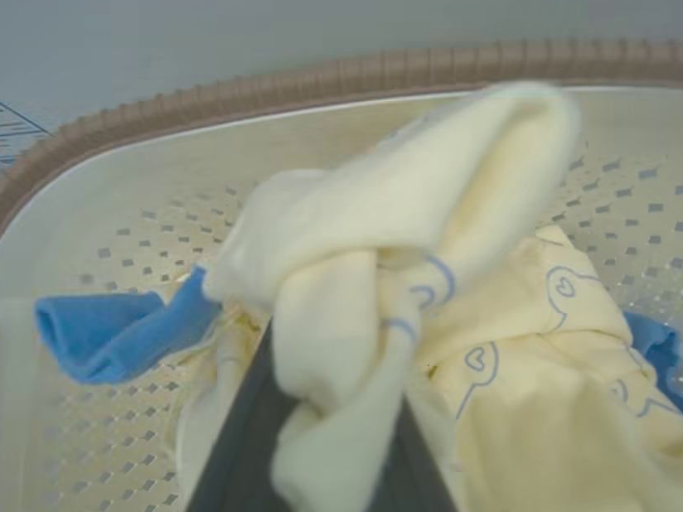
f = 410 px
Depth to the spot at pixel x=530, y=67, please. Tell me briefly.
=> Around 10.3 cm.
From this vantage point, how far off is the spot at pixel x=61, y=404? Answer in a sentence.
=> It's about 15.8 cm away.
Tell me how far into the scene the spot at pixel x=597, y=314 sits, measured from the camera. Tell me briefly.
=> Depth: 15.7 cm.
